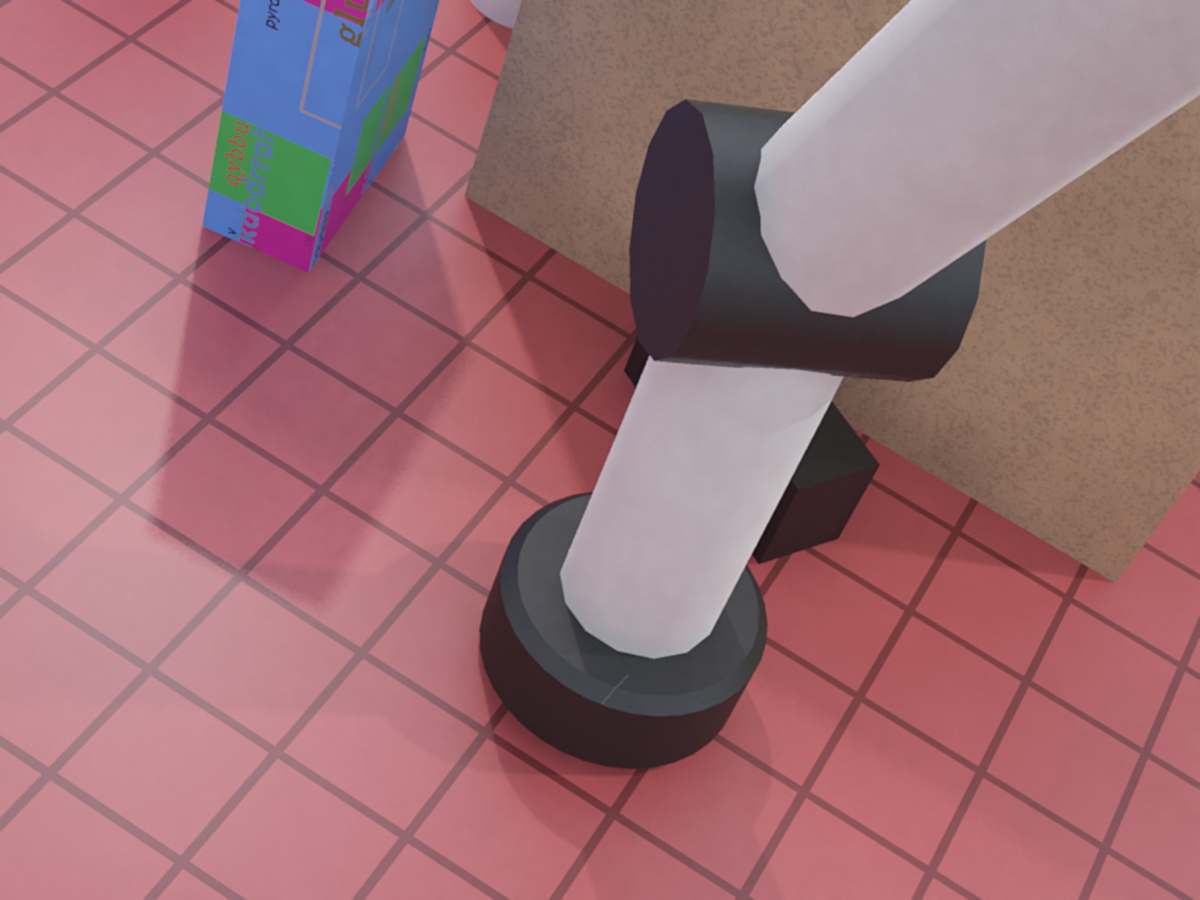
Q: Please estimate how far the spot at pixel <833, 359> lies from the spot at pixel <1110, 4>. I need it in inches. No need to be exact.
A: It comes to 6 inches.
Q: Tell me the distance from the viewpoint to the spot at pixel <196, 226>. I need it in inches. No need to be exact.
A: 26 inches from the camera.
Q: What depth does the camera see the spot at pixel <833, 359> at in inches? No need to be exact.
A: It's 18 inches away.
